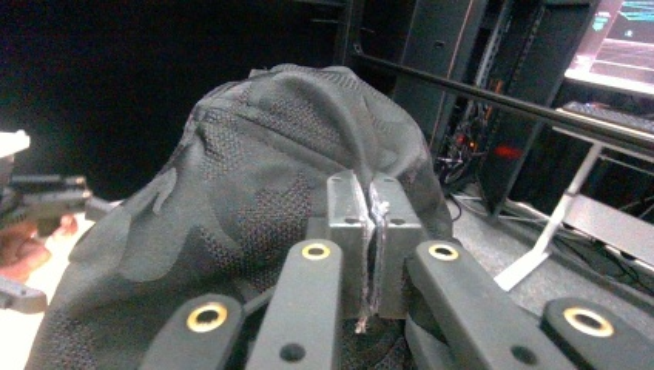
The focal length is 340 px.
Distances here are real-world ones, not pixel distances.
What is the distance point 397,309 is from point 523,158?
5.478 ft

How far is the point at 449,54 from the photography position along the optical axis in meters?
1.32

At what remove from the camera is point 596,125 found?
0.90 metres

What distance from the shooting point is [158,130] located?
116.7cm

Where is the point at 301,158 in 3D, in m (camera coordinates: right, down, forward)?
(-0.010, -0.010, 0.132)

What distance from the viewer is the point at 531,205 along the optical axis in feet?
6.52

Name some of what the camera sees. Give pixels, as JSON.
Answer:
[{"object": "cap", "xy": [255, 168]}]

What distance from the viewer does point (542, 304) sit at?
1.39m

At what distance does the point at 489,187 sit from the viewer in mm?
1873

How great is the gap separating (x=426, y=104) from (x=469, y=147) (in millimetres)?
710

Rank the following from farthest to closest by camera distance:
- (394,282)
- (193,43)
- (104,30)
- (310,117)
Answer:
1. (193,43)
2. (104,30)
3. (310,117)
4. (394,282)

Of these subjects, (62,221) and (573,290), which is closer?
(62,221)

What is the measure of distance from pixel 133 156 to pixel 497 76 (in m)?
1.90

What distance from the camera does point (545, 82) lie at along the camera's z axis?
1.48m

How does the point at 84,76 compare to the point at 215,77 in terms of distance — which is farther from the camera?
the point at 215,77

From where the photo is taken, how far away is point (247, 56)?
49.37 inches

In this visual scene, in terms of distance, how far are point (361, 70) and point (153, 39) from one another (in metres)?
0.86

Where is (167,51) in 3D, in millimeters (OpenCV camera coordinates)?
(-509, -426, 1067)
